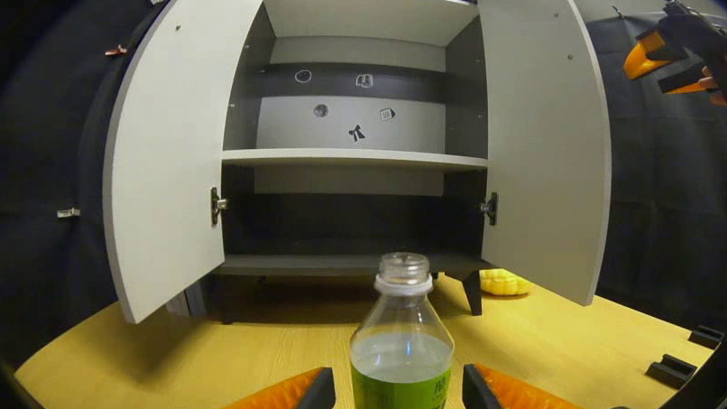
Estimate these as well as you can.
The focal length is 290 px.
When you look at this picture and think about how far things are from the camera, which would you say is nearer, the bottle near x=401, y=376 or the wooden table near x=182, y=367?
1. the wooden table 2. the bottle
2
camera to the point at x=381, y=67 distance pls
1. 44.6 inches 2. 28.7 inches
2
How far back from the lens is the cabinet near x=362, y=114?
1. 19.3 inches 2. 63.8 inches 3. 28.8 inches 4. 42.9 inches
3
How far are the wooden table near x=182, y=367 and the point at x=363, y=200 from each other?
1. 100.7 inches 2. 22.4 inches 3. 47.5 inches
2
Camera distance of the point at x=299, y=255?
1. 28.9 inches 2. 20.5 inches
2
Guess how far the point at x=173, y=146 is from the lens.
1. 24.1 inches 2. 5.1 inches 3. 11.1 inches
3
